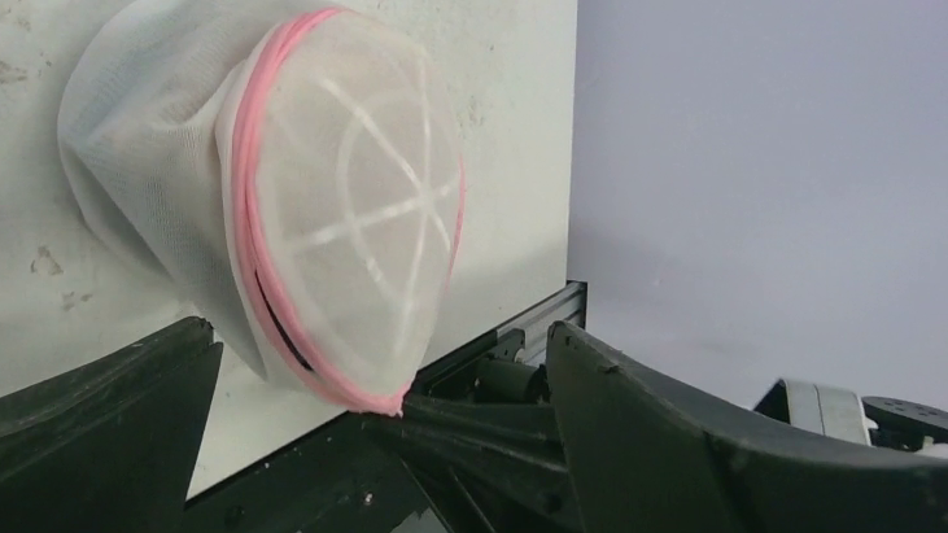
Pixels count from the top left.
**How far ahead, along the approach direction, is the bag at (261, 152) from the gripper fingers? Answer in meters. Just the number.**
0.058

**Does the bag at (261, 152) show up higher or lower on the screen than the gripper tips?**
higher

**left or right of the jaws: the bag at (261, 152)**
left

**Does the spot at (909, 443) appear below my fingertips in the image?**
yes

